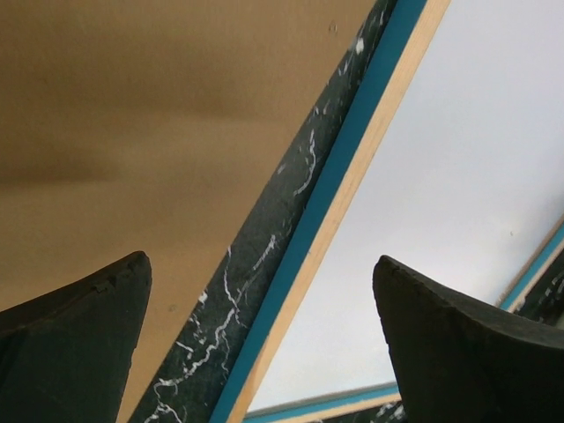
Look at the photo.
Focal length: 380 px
Which is more close to camera, the point at (x=218, y=74) or the point at (x=359, y=279)?
the point at (x=218, y=74)
Which is more close to camera, the point at (x=103, y=189) or the point at (x=150, y=308)?
the point at (x=103, y=189)
Which is more close to camera, the point at (x=143, y=136) or the point at (x=332, y=312)?
the point at (x=143, y=136)
Any idea how far the point at (x=218, y=74) is from the point at (x=103, y=189)?
7.5 cm
need distance the point at (x=359, y=279) to the point at (x=540, y=112)
18.9 cm
